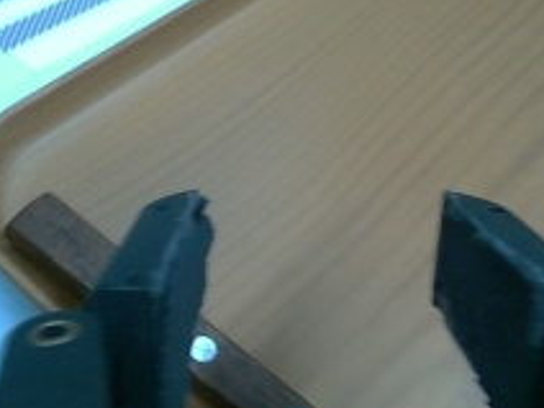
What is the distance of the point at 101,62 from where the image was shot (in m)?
0.18

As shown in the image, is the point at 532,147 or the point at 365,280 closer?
the point at 365,280

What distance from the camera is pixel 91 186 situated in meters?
0.16

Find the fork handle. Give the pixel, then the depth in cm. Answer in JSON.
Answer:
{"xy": [242, 378], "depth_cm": 12.7}

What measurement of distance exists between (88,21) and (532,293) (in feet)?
0.61

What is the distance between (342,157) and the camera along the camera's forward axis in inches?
7.31

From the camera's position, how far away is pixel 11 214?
0.15 m

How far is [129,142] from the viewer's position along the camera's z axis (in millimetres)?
174

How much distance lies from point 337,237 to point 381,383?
4.4 centimetres

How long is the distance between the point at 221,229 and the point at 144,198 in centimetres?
2.4

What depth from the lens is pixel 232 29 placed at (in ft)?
0.69

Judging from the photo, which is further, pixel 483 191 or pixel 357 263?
pixel 483 191

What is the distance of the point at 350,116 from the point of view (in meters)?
0.20

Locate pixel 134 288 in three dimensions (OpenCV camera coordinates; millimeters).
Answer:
(-18, 11, 71)

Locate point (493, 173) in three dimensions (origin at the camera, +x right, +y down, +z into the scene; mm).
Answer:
(77, -11, 194)

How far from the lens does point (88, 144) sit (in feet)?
0.56

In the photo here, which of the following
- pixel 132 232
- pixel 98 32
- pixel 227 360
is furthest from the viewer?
pixel 98 32

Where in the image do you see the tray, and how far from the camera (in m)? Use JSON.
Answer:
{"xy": [499, 85], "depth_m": 0.220}
